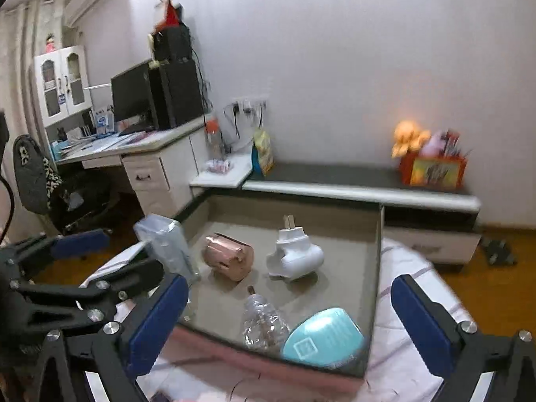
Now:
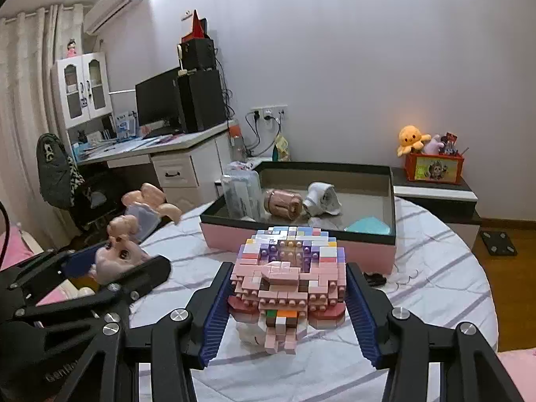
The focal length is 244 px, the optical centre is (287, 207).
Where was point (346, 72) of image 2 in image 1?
[335, 60]
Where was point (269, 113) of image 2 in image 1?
[249, 106]
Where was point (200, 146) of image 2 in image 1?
[172, 146]
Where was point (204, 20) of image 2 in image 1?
[179, 7]
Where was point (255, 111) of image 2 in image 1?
[235, 104]
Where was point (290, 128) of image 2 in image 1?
[273, 122]
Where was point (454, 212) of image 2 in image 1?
[453, 221]
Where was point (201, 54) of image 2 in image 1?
[175, 44]
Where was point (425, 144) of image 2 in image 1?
[423, 144]
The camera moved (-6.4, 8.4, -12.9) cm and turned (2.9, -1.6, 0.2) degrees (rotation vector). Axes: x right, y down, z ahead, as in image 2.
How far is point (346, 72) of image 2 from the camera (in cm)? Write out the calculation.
Match in image 1: (335, 60)
Lens distortion: too large to triangulate
Depth: about 118.8 cm
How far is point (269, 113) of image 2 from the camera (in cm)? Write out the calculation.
Match in image 1: (249, 106)
Lens distortion: too large to triangulate
Depth: about 143.0 cm
